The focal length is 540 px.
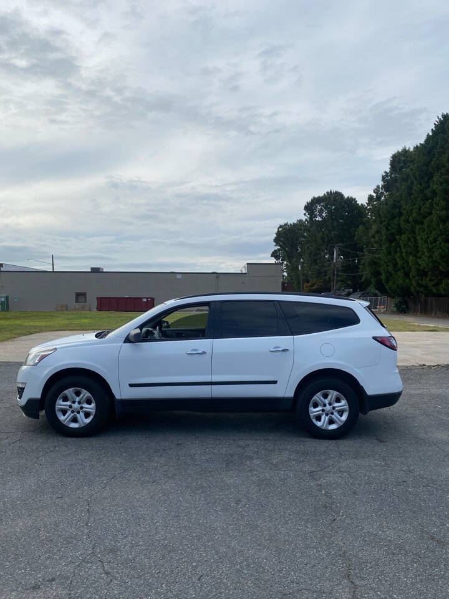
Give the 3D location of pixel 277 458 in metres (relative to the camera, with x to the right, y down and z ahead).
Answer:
(0.56, 1.68, 5.68)

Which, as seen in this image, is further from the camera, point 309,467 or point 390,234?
point 390,234

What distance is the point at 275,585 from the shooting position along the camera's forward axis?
126 inches

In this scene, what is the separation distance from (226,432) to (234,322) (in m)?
1.41

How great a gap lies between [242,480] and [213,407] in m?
1.52

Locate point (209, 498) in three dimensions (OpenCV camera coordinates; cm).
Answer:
(-12, 169, 456)

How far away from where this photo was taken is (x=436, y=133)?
4538 centimetres

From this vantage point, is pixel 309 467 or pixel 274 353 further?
pixel 274 353

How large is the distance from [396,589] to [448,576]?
39 cm

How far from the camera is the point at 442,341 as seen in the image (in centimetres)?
1900

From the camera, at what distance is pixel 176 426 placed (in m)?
7.04

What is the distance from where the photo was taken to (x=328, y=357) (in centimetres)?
638

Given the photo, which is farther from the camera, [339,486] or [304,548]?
[339,486]

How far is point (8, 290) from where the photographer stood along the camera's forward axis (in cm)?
6831

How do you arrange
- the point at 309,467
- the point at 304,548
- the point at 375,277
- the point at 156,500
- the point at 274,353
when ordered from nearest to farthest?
the point at 304,548
the point at 156,500
the point at 309,467
the point at 274,353
the point at 375,277

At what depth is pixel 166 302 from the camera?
6.90 meters

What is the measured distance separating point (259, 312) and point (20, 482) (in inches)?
128

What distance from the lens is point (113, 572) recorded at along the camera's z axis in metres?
3.34

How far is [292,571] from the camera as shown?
11.0 feet

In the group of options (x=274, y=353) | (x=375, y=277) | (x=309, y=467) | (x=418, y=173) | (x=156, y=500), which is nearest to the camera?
(x=156, y=500)

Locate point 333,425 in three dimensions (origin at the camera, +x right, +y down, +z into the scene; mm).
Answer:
(1299, 1491, 6375)

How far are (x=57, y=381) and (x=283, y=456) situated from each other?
2849mm

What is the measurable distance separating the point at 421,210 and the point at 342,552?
46.1m
